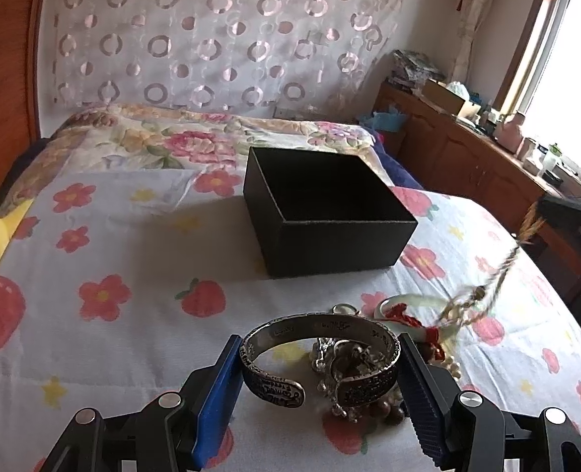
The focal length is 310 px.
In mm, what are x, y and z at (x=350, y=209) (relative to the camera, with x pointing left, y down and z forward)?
(-67, -30, 338)

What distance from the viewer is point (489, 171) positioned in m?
1.284

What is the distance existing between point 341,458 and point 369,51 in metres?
2.294

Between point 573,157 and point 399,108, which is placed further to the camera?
point 399,108

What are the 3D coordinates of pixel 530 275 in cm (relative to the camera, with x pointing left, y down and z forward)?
(-35.0, 5.1, 34.3)

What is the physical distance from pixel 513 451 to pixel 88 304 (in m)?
0.248

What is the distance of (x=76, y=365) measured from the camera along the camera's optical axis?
14.8 cm

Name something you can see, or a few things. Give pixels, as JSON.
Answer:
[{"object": "thin golden braided chain", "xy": [503, 268]}, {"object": "open black square cardboard box", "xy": [329, 213]}, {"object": "open-ended engraved silver cuff bracelet", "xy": [317, 357]}]

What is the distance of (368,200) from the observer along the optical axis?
31.7 cm

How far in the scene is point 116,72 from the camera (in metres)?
1.511

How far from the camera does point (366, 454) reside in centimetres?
14.5

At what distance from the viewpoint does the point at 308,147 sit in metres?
1.191

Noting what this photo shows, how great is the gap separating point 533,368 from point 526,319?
7.3 centimetres

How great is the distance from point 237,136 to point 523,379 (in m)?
1.156

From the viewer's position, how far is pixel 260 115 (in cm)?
203.7

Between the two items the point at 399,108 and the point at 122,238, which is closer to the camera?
the point at 122,238

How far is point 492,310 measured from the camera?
26.9cm

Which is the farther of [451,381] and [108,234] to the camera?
[108,234]
